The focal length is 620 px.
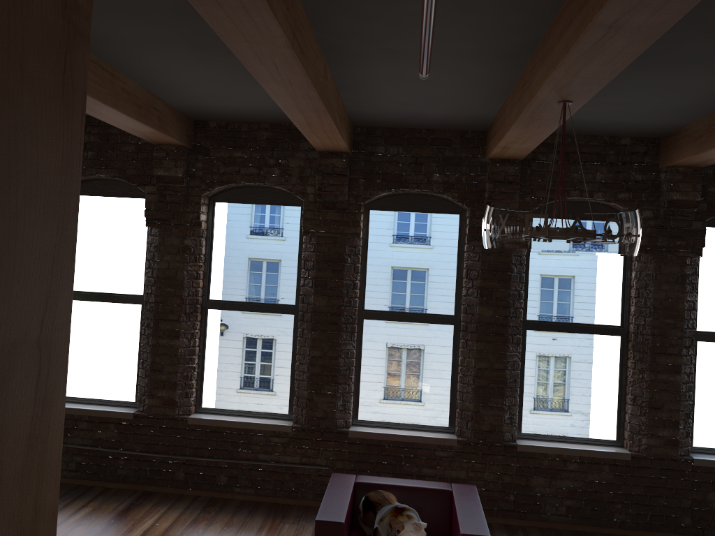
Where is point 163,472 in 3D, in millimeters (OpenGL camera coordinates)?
(-1768, -2123, -5624)

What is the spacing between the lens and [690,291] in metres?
5.31

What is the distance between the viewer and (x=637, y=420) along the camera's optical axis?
5.31 metres

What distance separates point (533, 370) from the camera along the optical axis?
18.2 feet

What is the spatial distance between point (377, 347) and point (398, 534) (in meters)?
2.03

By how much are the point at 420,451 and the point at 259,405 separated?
5.01ft

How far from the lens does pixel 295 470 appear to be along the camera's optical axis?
5509mm

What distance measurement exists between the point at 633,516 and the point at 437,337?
7.27ft

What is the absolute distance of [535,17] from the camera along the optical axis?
9.45 feet

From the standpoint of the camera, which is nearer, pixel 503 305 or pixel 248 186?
pixel 503 305

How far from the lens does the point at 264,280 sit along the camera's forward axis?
5.79m

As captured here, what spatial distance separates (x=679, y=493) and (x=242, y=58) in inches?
197

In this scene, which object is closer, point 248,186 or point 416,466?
point 416,466

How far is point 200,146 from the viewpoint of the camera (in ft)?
18.5

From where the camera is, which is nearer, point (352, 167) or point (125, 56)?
point (125, 56)

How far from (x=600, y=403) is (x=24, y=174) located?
5503mm

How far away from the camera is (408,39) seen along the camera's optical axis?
10.7ft

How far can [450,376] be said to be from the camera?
18.3 ft

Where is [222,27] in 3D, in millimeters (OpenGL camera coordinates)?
(-546, 857, -2500)

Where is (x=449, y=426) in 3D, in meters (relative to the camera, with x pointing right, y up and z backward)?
(0.83, -1.68, -5.57)

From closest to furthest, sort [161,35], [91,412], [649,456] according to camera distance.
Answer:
1. [161,35]
2. [649,456]
3. [91,412]

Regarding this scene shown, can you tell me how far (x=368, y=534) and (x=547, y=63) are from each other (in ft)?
10.3

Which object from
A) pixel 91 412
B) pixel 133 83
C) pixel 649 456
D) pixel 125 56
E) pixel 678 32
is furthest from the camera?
pixel 91 412
